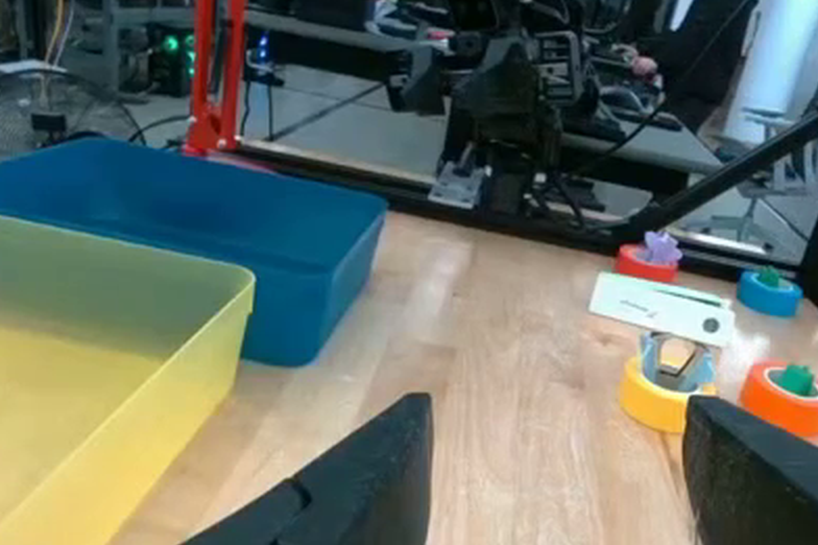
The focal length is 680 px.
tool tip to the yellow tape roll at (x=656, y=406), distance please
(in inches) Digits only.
13.6
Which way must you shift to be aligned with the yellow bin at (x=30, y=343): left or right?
left
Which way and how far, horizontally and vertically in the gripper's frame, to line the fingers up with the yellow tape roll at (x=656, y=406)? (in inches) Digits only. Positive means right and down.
[3.8, 6.3]
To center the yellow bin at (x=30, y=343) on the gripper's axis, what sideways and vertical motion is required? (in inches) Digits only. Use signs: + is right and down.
[-11.0, 4.0]
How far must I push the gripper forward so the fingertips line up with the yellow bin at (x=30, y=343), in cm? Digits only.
25.9
